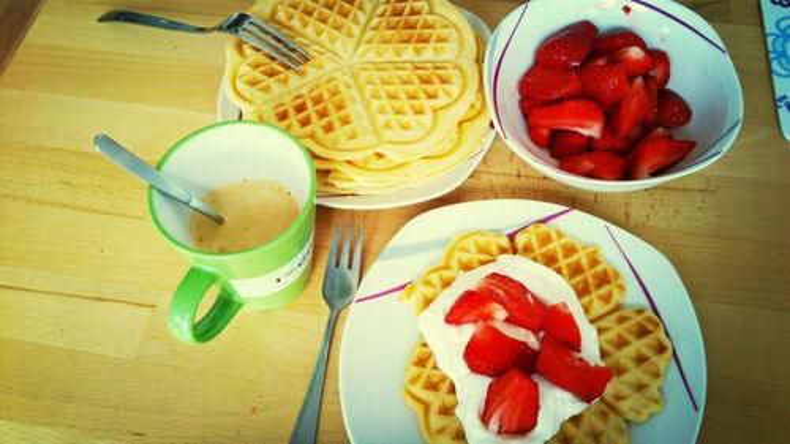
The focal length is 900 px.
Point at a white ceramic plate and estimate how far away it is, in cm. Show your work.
Pixel: (397, 321)
Endpoints: (346, 324), (691, 312)
Apparent span = √((691 - 346)² + (324 - 312)²) = 345 px
True span ≈ 19.6 cm
Depth = focal length · true span / apparent span = 900 · 19.6 / 345 = 51.1 cm
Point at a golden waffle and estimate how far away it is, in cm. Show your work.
Pixel: (616, 335)
Endpoints: (402, 297), (667, 361)
Apparent span = √((667 - 402)² + (361 - 297)²) = 273 px
True span ≈ 15.1 cm
Depth = focal length · true span / apparent span = 900 · 15.1 / 273 = 49.8 cm
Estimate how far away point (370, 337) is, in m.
0.506
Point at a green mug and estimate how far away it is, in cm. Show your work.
Pixel: (244, 266)
Endpoints: (215, 335), (248, 122)
Apparent span = √((248 - 215)² + (335 - 122)²) = 216 px
True span ≈ 11.9 cm
Depth = focal length · true span / apparent span = 900 · 11.9 / 216 = 49.6 cm
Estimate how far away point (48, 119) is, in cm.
62.3
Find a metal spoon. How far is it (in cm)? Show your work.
Pixel: (152, 176)
Endpoints: (94, 138), (223, 222)
Apparent span = √((223 - 94)² + (222 - 138)²) = 154 px
True span ≈ 7.6 cm
Depth = focal length · true span / apparent span = 900 · 7.6 / 154 = 44.4 cm
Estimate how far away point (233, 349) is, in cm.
52.8
